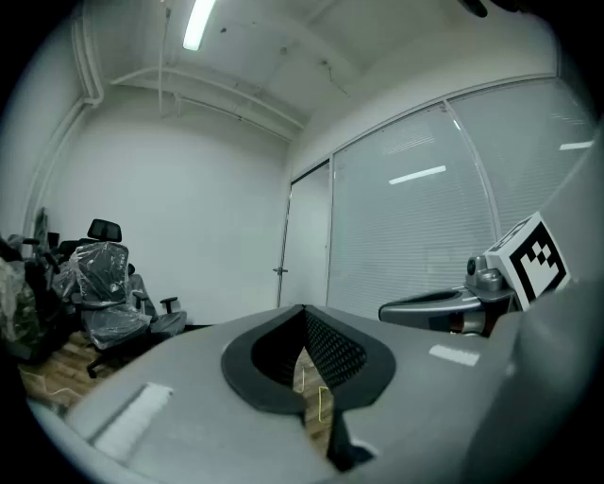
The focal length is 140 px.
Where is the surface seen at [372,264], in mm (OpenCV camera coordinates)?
(489, 170, 935)

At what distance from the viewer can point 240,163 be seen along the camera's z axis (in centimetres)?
183.9

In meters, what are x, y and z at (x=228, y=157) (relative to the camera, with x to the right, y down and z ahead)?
(-1.057, -1.184, 1.740)

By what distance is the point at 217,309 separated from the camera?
152.0cm

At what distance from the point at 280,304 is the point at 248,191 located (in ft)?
5.411

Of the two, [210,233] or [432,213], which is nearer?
[432,213]

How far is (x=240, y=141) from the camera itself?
1.840m

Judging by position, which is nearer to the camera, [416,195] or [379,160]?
[416,195]

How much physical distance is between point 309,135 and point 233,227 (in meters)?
1.704

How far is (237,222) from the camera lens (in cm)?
177.8

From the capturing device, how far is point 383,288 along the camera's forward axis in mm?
839

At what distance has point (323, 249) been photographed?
1.364 meters

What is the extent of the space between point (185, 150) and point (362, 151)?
213.9 cm

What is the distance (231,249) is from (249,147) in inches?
62.06

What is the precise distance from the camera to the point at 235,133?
1.793 m

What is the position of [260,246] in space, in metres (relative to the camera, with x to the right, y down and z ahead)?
(-0.585, 0.087, 1.946)

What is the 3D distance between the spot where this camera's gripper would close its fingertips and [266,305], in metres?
2.067

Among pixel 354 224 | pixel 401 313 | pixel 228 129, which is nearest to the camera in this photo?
pixel 401 313

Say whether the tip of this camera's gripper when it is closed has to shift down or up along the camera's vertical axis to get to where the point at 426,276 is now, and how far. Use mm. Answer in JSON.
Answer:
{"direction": "down", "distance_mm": 156}

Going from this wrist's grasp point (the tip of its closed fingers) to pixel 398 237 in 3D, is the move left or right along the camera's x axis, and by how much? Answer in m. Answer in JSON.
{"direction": "right", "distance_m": 0.609}

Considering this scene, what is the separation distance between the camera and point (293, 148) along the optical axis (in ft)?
7.066

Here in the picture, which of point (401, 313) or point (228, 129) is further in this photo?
point (228, 129)

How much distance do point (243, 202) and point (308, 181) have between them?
919 millimetres

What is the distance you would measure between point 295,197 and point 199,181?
1.296 meters

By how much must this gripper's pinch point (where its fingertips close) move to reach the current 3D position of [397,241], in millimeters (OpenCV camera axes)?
(603, -44, 707)

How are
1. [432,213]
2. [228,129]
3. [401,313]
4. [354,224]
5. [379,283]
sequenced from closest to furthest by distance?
[401,313]
[432,213]
[379,283]
[354,224]
[228,129]

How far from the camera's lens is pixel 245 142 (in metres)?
1.897
